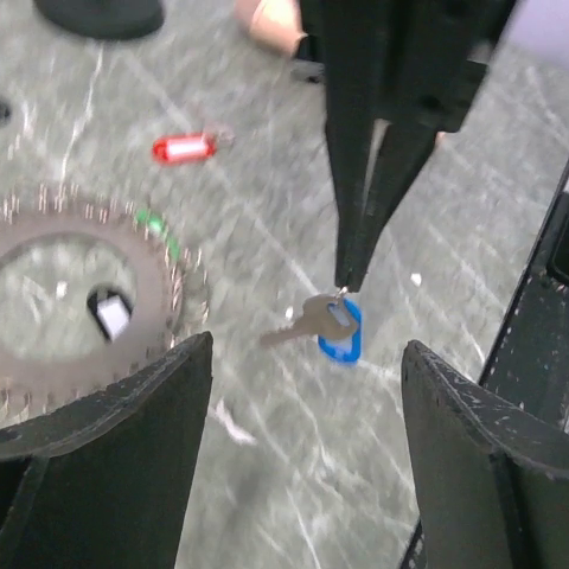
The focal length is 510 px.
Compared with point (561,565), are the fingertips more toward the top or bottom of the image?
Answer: top
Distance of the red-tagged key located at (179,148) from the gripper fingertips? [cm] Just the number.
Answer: 29.6
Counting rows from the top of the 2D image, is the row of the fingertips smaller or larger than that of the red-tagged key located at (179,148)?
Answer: larger
